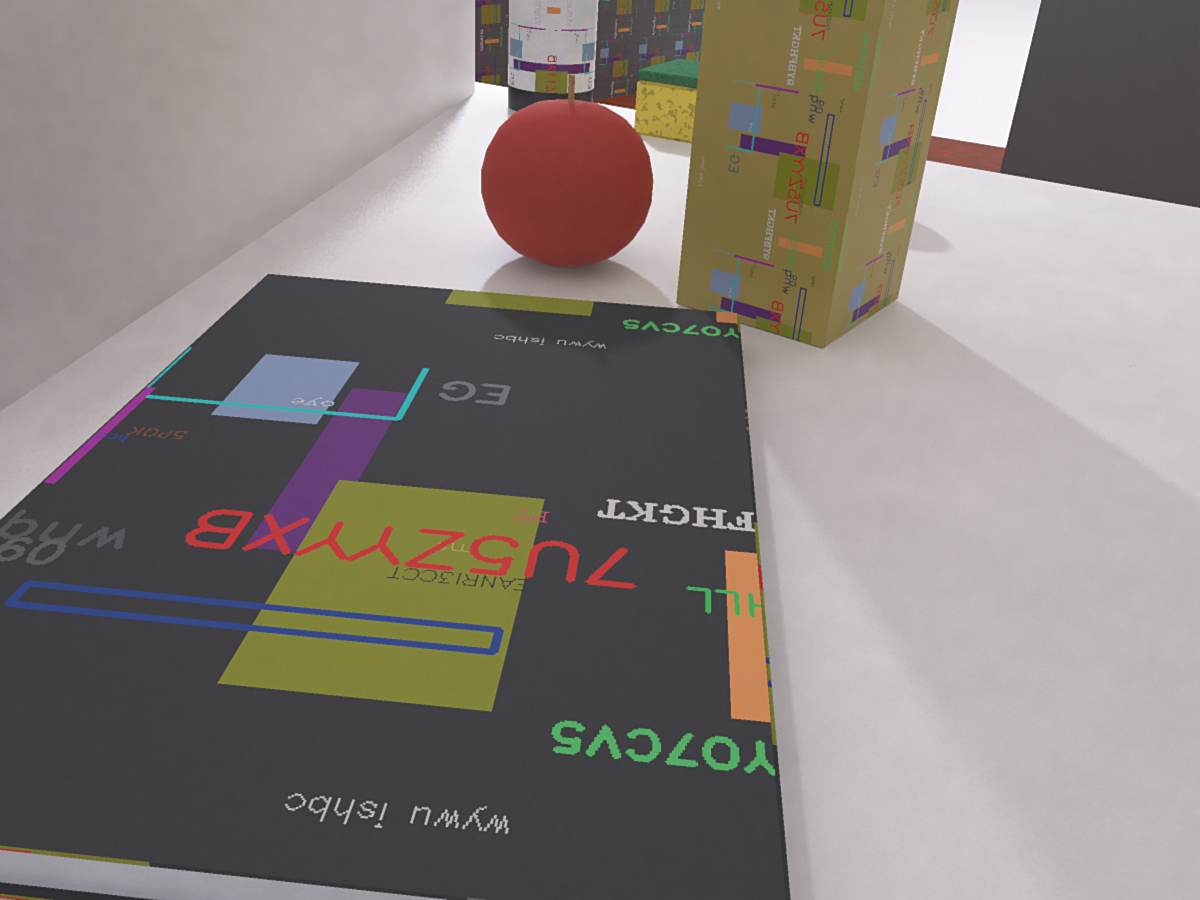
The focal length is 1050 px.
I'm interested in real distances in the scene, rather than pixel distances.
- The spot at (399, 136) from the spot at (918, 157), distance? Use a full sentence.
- From the spot at (399, 136) to the spot at (918, 157) it is 32.9 centimetres.
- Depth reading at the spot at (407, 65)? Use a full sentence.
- The estimated depth of the spot at (407, 65) from the camera is 60.4 centimetres.
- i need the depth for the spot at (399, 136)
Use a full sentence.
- The spot at (399, 136) lies at roughly 60.6 centimetres from the camera.
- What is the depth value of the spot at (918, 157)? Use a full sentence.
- The estimated depth of the spot at (918, 157) from the camera is 38.7 centimetres.
